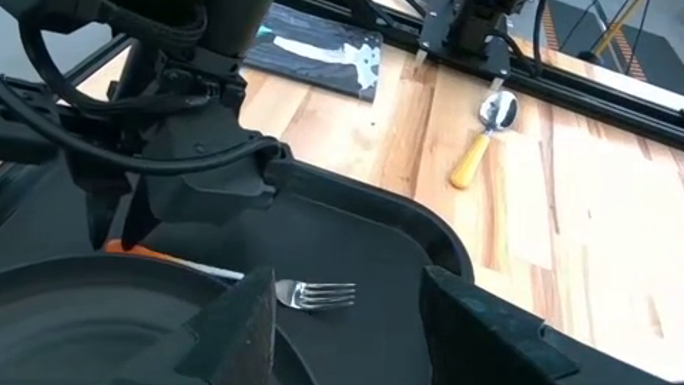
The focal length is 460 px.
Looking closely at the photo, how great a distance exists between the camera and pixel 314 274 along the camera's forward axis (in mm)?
343

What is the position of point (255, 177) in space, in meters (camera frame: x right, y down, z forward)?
(-0.046, -0.008, 0.243)

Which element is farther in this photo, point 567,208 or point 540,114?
point 540,114

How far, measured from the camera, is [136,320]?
26.1 centimetres

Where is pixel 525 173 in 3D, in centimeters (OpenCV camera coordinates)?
(19.5, -2.0, 50.9)

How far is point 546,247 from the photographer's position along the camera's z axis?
0.437m

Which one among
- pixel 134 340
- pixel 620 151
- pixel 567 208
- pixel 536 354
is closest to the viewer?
pixel 536 354

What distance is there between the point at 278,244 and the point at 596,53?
1157 mm

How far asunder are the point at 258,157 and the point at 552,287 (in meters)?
0.291

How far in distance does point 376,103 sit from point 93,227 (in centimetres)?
33.8

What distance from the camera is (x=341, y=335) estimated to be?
313mm

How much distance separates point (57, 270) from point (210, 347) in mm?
245

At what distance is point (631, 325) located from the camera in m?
0.398

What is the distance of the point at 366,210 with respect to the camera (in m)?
0.394

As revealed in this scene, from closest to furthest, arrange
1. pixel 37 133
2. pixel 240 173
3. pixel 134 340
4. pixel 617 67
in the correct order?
pixel 37 133
pixel 240 173
pixel 134 340
pixel 617 67

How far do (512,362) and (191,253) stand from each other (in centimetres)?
28.9

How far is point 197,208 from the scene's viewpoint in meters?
0.228

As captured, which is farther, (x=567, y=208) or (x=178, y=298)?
(x=567, y=208)

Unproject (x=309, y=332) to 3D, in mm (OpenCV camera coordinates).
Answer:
(-22, 94, 308)

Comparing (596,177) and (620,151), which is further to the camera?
(620,151)

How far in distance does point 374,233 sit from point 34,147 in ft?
0.828

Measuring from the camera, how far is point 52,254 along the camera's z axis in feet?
0.964

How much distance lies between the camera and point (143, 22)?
20.1 centimetres
